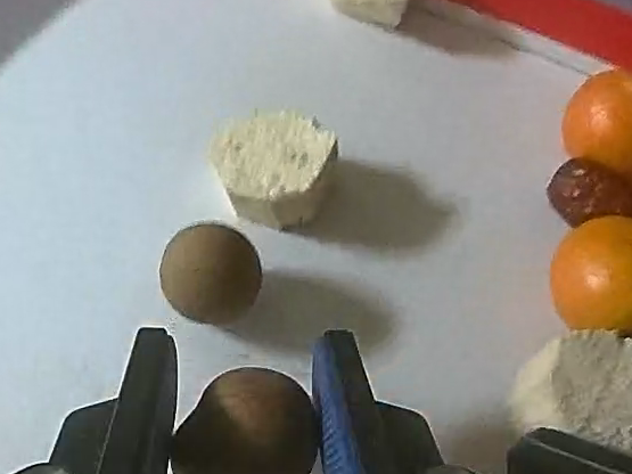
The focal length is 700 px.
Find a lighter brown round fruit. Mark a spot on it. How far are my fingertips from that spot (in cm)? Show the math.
Where the fingertips would meet: pixel (238, 370), depth ≈ 13.1 cm
Lighter brown round fruit: pixel (208, 271), depth ≈ 13.8 cm
Forward = object depth - fingertip depth = 13.8 - 13.1 = 0.7 cm
Right of the fingertips ≈ -0.6 cm
Down from the fingertips ≈ -1.8 cm
Distance = √(forward² + right² + down²) = √(0.7² + (-0.6)² + (-1.8)²) = 2.0 cm
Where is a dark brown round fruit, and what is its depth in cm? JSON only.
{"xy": [246, 441], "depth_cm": 10.5}
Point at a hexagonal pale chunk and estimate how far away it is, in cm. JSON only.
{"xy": [273, 169], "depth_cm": 15.9}
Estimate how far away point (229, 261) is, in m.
0.140
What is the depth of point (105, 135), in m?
0.188
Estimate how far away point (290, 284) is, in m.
0.160
